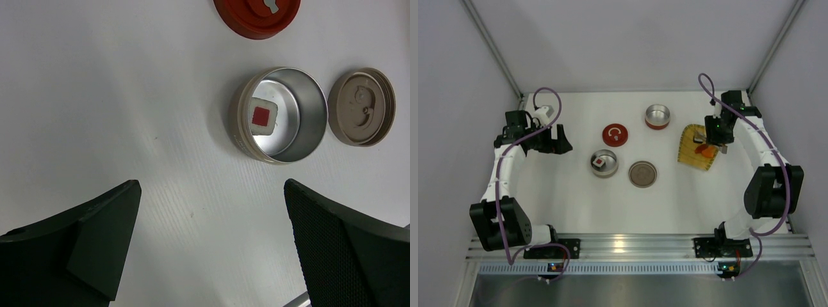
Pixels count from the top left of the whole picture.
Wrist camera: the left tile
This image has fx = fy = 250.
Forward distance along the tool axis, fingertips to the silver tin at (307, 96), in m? Estimated 0.180 meters.
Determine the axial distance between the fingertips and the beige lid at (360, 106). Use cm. Around 22.0 centimeters forward.
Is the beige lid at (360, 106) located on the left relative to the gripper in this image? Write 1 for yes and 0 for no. 0
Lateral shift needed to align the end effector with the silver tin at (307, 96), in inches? It's 4.9 inches to the right.
